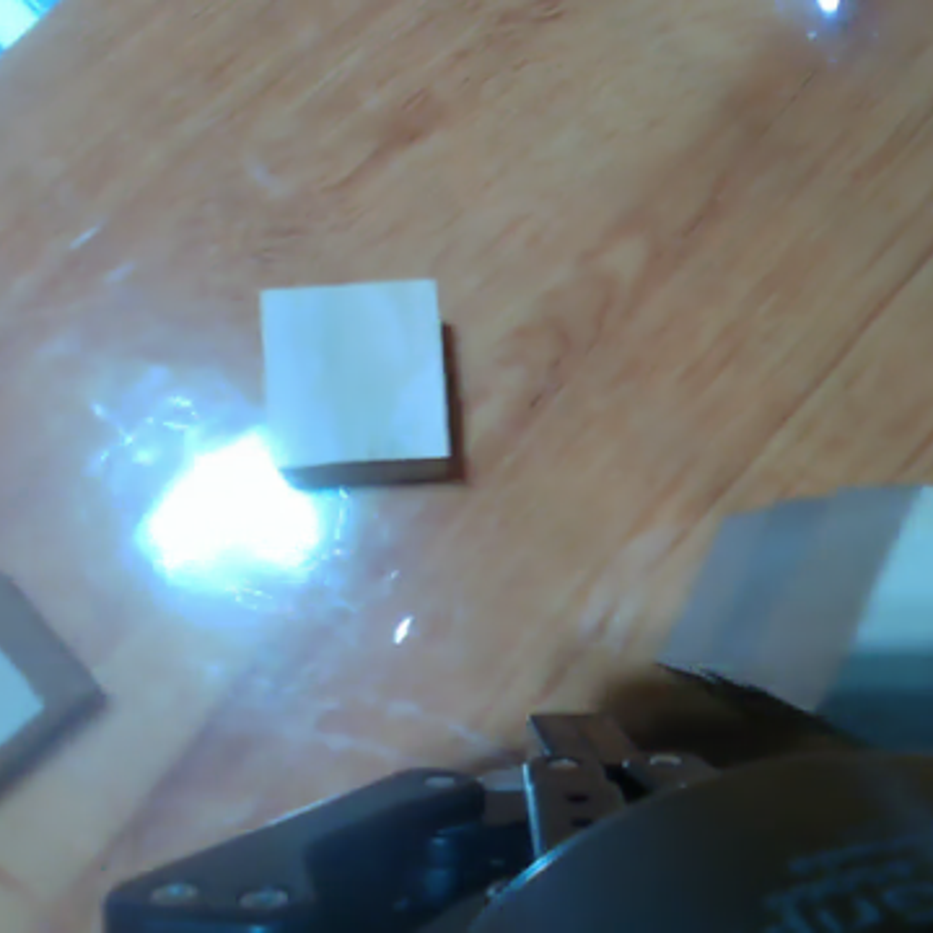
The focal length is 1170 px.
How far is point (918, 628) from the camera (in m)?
0.213
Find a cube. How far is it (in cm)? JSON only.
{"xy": [351, 335], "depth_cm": 32.2}
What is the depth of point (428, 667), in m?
0.359
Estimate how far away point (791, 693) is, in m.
0.230
